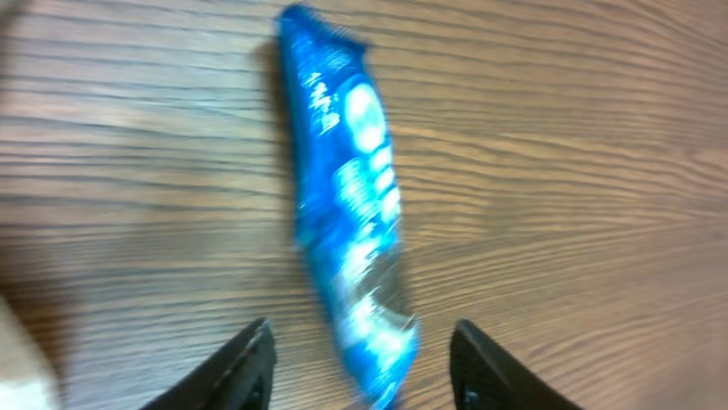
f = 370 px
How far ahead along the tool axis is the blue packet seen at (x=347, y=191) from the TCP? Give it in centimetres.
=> about 8 centimetres
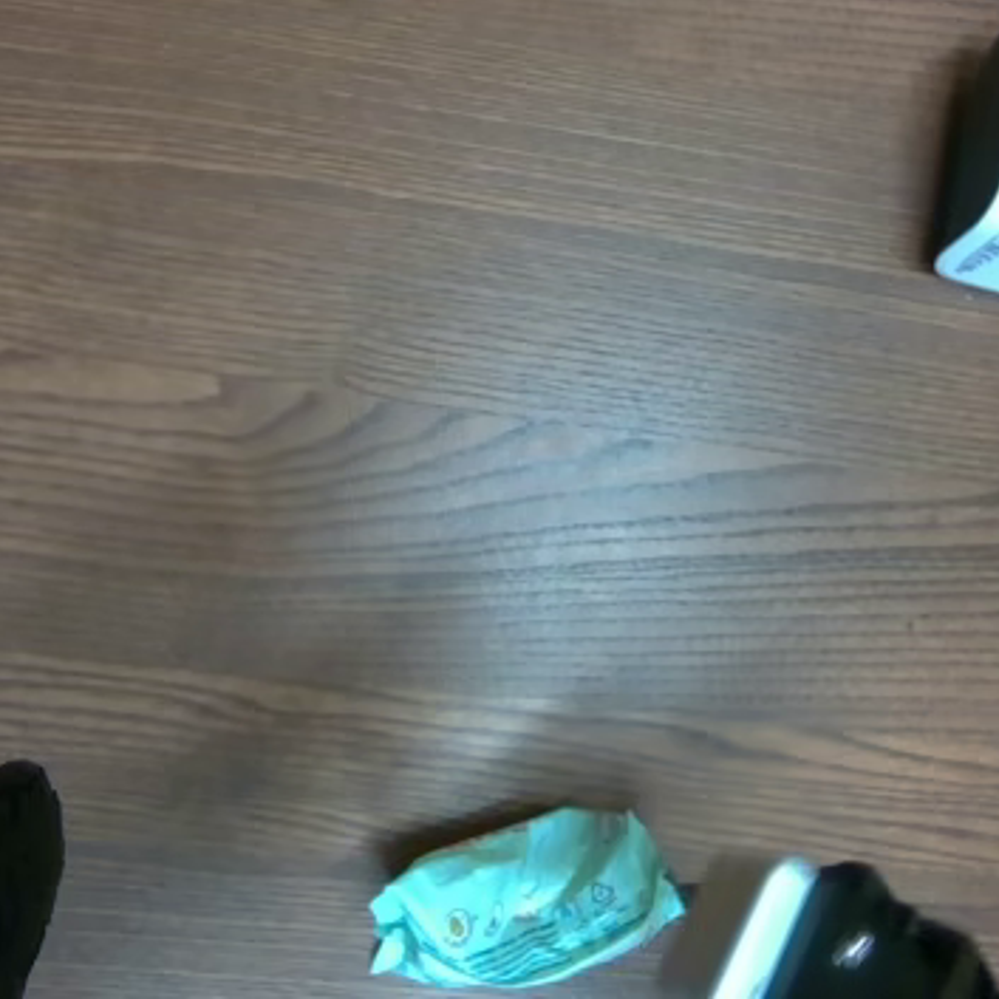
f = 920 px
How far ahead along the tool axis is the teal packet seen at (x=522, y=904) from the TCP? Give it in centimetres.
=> about 18 centimetres
